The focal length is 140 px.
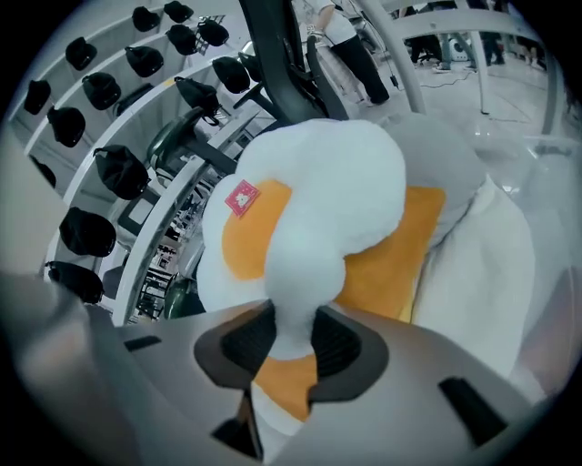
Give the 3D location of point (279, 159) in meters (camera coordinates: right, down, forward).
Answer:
(-0.019, -0.091, 0.159)

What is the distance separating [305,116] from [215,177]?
8.756 ft

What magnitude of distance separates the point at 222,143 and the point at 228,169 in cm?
33.3

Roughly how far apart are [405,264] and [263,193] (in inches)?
7.67

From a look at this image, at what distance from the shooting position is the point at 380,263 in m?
0.140

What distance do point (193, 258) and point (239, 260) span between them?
718mm

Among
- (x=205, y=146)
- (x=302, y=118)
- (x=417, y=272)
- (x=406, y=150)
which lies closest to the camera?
(x=417, y=272)

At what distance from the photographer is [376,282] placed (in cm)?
13.8

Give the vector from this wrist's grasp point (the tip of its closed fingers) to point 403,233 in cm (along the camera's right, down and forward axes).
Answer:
(13.9, -5.2, 3.4)

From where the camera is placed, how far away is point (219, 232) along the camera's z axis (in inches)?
7.81

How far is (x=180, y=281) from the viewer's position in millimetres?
617

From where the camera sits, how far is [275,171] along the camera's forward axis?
16.2cm

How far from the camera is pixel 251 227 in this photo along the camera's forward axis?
15.7 cm

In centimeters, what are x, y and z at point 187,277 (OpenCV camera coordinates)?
(-61.7, 25.8, 65.7)

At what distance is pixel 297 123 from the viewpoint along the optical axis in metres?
0.270

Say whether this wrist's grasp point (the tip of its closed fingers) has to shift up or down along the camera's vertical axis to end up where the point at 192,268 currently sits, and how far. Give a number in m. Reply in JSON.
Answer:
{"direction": "down", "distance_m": 0.155}

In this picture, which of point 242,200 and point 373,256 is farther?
point 242,200

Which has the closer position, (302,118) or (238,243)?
(238,243)

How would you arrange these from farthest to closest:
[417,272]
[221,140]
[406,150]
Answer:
[221,140]
[406,150]
[417,272]

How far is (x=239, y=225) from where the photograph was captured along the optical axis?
168mm

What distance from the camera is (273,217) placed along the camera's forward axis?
0.144 metres

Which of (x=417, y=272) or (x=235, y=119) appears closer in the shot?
(x=417, y=272)

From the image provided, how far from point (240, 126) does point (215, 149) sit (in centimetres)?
40.7

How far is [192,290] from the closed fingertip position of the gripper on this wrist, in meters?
0.805

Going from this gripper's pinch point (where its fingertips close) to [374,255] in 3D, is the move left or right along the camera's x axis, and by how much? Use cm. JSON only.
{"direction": "right", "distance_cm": 9.6}

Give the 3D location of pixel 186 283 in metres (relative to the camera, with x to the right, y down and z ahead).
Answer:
(-0.608, 0.287, 0.633)

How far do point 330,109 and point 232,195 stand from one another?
39.7 cm
